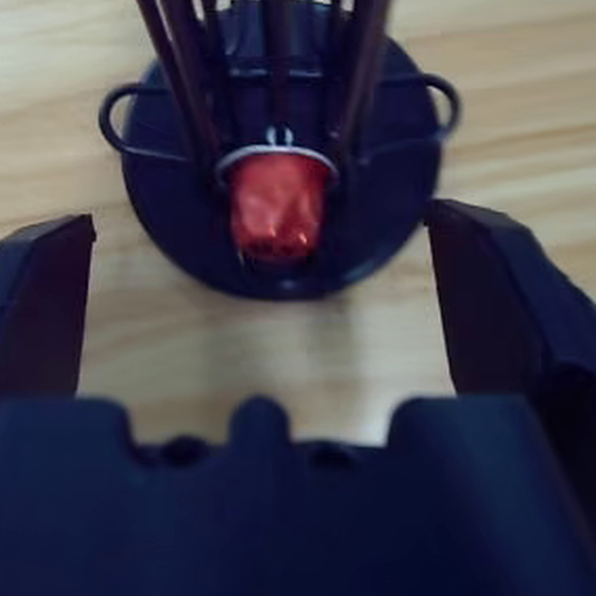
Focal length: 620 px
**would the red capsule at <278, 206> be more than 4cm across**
no

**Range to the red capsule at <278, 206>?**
17.6cm

